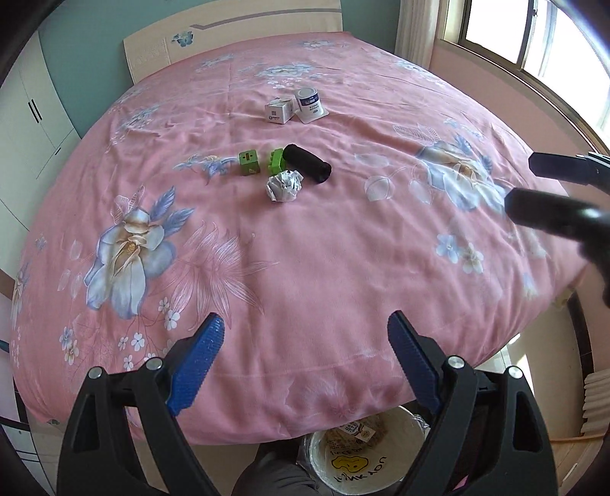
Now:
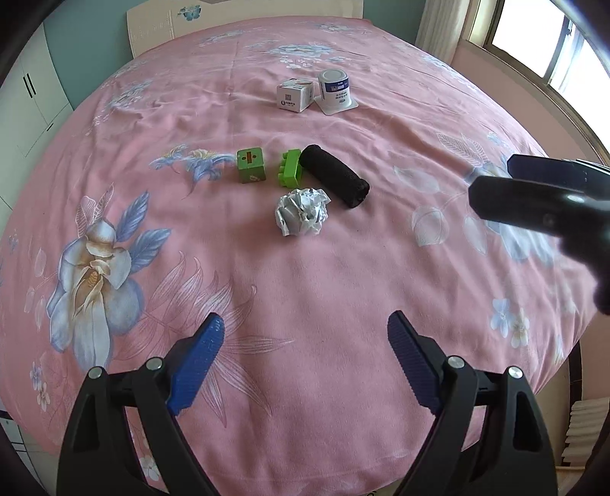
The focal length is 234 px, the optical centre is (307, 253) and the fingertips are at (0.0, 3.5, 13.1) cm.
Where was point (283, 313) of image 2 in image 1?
[273, 246]
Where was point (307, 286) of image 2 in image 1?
[289, 229]
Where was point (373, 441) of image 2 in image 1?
[342, 335]
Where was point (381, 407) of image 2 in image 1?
[345, 306]
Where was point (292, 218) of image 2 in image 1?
[277, 188]
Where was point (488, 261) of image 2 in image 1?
[433, 209]
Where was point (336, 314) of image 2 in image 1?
[309, 245]
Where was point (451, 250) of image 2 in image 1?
[397, 202]
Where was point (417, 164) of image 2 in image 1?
[373, 149]
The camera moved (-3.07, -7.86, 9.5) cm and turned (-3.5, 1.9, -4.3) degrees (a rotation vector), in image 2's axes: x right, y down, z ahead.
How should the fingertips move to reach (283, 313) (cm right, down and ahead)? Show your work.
Same point in image 1: (273, 246)
Lens distortion: small
Without the rotation = (273, 246) rotated by (3.5, -1.9, 4.3) degrees = (266, 229)
Shift in y = 229 − 313 = -84 px
Pixels from centre = 229 − 253 = -24 px
Depth = (focal length × move down − pixels from centre × move ahead) / shift = (234 × (-7.86) − (-24) × 9.5) / (-84) = (-1839.24 − (-228)) / (-84) = -1611.24 / (-84) = 19.2 cm
Right of the camera ≈ -2.1 cm
Down from the camera ≈ 5.1 cm
Offset = (right, down, depth) − fingertips = (-2.1, 5.1, 19.2) − (0.0, 3.5, 13.1) = (-2.1, 1.6, 6.1) cm
Is that point where the fingertips would close? no
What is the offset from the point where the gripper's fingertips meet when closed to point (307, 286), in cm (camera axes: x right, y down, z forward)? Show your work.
Same point in image 1: (289, 229)
Lens distortion: small
Without the rotation = (289, 229) rotated by (3.5, -1.9, 4.3) degrees = (283, 213)
Shift in y = 213 − 286 = -73 px
Pixels from centre = 213 − 253 = -40 px
Depth = (focal length × move down − pixels from centre × move ahead) / shift = (234 × (-7.86) − (-40) × 9.5) / (-73) = (-1839.24 − (-380)) / (-73) = -1459.24 / (-73) = 20.0 cm
Right of the camera = (x − centre x) × depth / focal length = (307 − 307) × 20.0 / 234 = 0.0 cm
Down from the camera = (y − centre y) × depth / focal length = (286 − 253) × 20.0 / 234 = 2.8 cm
Offset = (right, down, depth) − fingertips = (0.0, 2.8, 20.0) − (0.0, 3.5, 13.1) = (0.0, -0.7, 6.9) cm
Is that point where the fingertips would close? no
